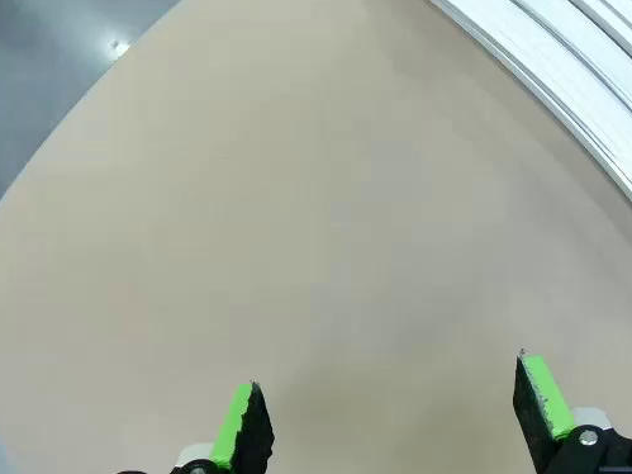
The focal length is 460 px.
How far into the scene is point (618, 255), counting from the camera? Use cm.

21.2

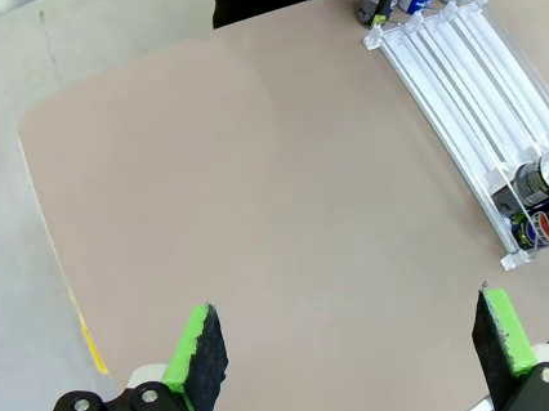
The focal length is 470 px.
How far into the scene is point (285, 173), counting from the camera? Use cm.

56.1

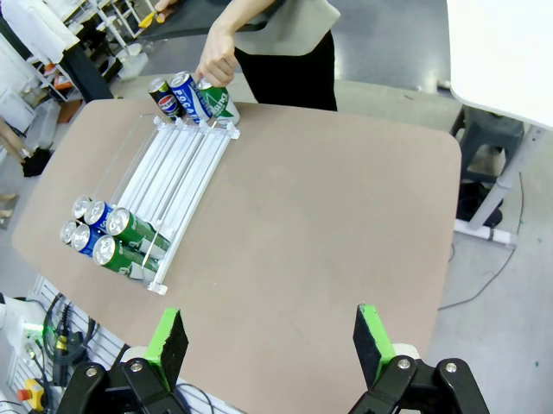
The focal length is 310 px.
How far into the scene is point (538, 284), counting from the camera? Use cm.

109.9

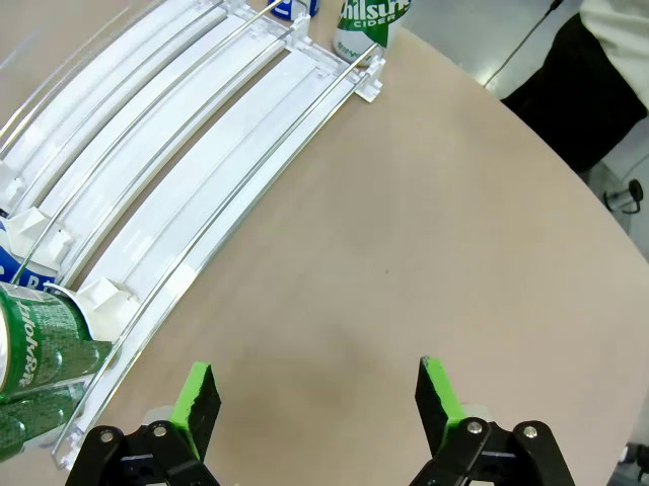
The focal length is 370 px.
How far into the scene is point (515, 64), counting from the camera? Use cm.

154.4

